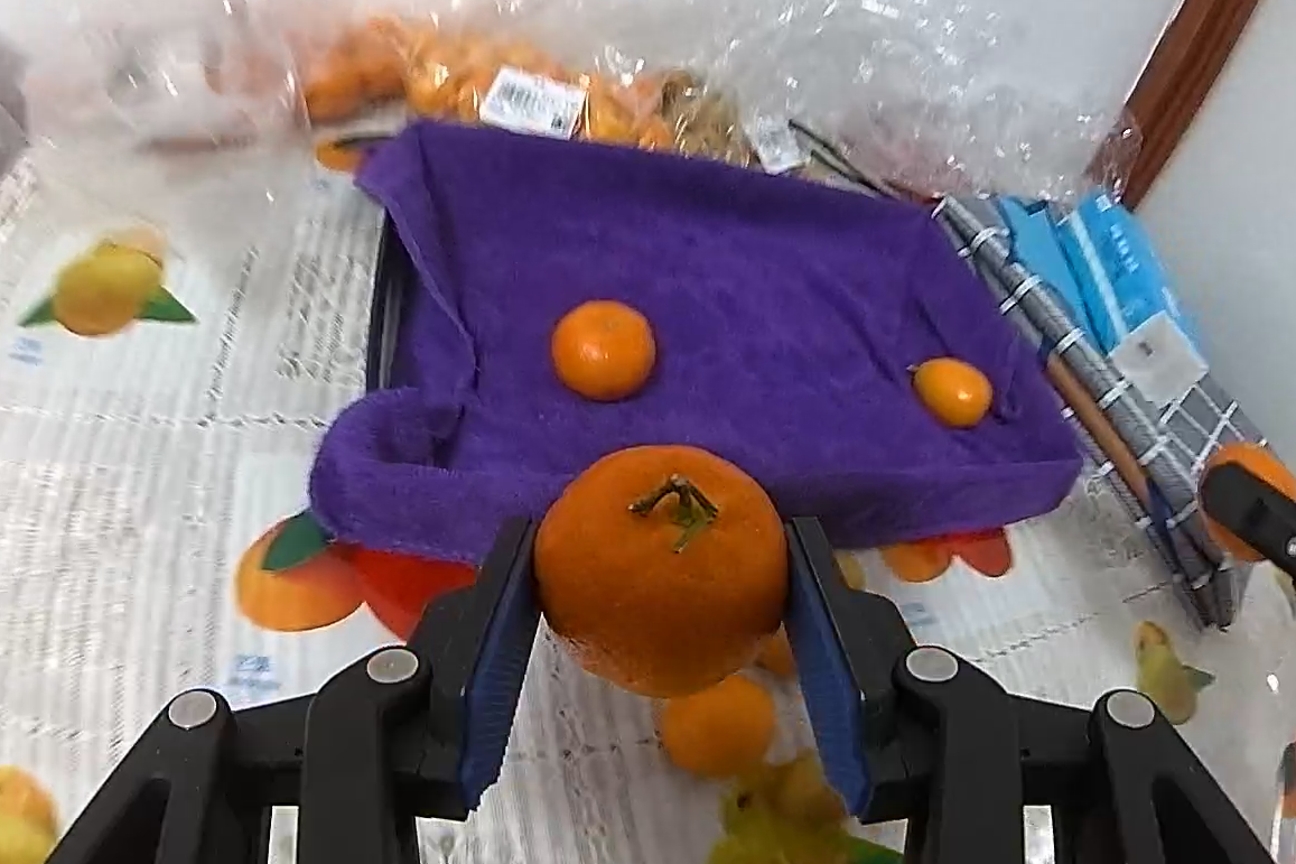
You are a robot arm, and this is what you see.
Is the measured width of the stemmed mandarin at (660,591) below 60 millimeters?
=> yes
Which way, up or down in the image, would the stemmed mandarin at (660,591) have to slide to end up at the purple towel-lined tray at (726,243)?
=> up
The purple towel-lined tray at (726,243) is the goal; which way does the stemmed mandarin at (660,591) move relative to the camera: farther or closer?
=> farther
